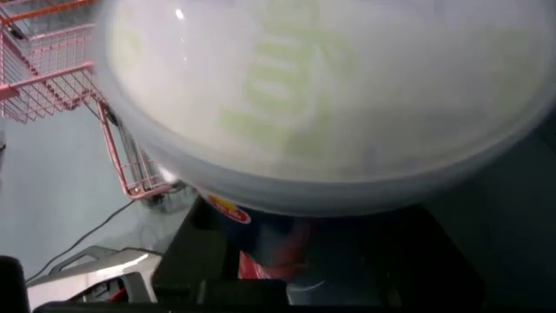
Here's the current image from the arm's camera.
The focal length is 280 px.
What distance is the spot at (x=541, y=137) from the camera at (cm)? The depth is 27.6 centimetres.
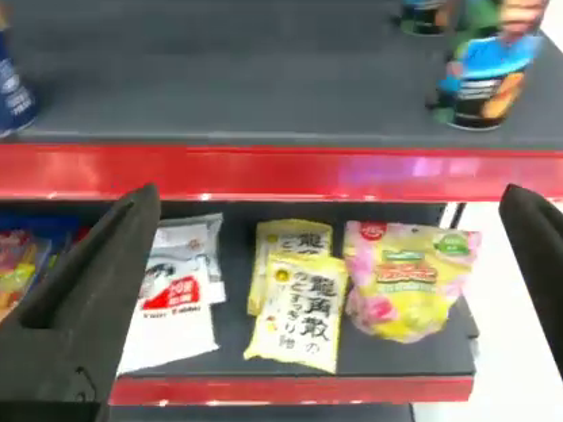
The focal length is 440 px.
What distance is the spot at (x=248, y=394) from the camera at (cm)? The depth is 64.3 centimetres.
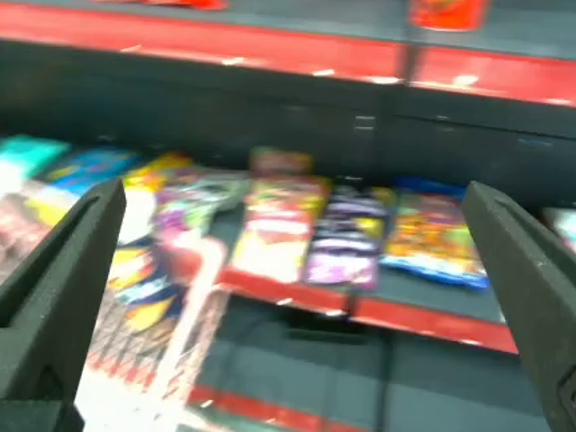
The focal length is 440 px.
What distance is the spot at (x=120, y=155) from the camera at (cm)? The depth is 93.9 centimetres.
